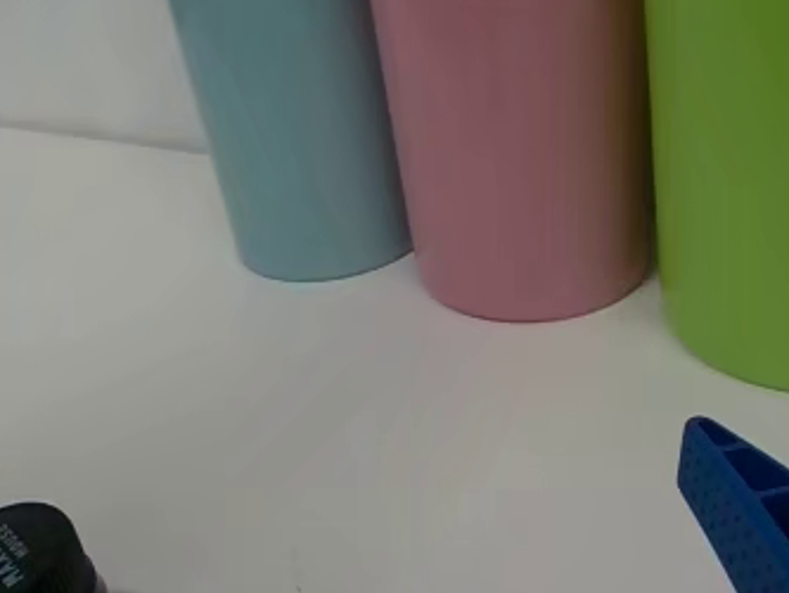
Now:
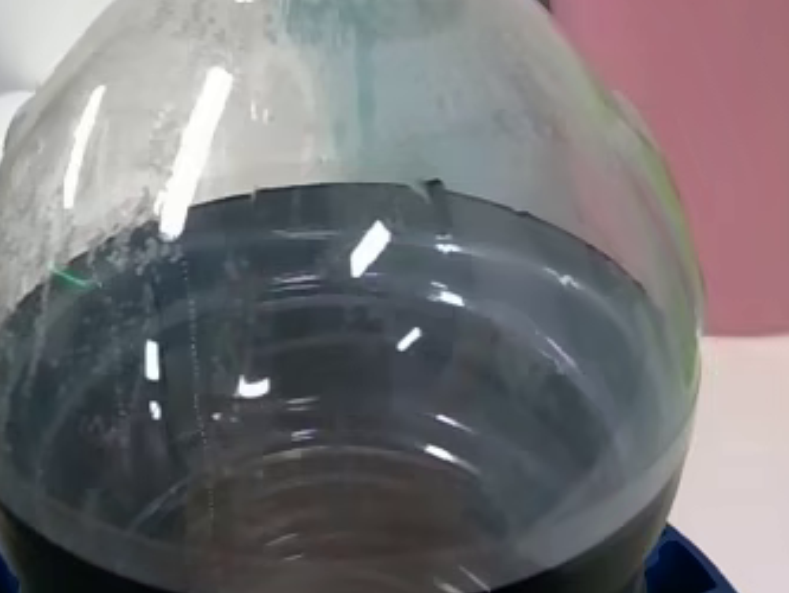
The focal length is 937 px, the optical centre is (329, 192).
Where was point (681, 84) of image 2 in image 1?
[470, 114]
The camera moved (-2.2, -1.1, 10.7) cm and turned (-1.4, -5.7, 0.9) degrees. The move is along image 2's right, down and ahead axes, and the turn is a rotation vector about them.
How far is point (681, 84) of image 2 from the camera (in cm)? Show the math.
Same point in image 1: (470, 114)
Lens distortion: small
With the camera's turn undone = (470, 114) rotated by (1.4, 5.7, -0.9) degrees = (566, 86)
Parallax in x = 566 - 681 = -115 px
Pixels from centre = 566 - 329 = 237 px
Depth = (focal length * move right - pixels from centre * move ahead) / parallax = (937 * (-2.2) - 237 * 10.7) / (-115) = (-2061.4 - 2535.9) / (-115) = -4597.3 / (-115) = 40.0 cm
